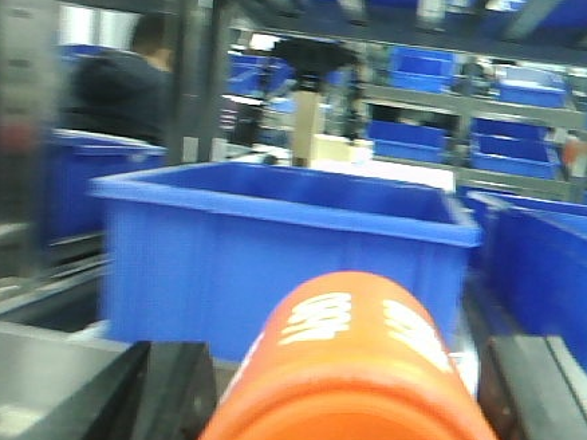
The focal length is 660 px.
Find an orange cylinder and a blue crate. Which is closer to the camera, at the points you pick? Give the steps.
Orange cylinder: pixel (346, 436), depth ~ 8.3 cm
Blue crate: pixel (212, 242), depth ~ 56.7 cm
Depths: 8.3 < 56.7
Closer: orange cylinder
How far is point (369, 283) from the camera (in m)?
0.140
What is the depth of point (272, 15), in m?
1.334
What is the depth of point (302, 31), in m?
1.335
